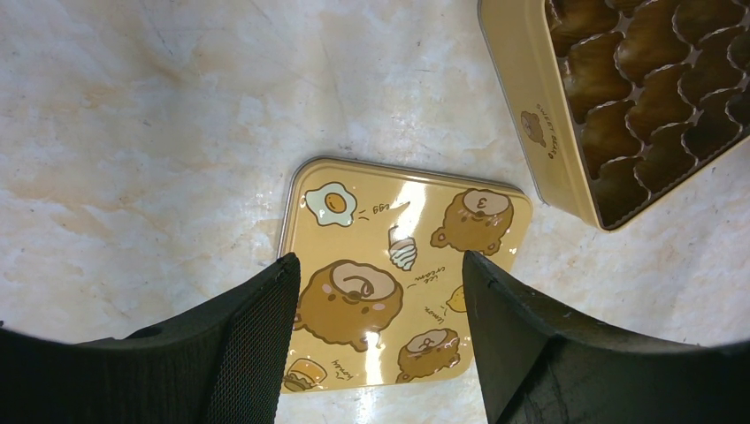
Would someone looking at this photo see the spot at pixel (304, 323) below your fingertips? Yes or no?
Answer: yes
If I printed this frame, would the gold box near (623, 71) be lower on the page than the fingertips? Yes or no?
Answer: no
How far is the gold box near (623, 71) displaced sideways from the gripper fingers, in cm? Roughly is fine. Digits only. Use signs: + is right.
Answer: 15
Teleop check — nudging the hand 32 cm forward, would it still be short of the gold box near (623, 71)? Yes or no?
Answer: no
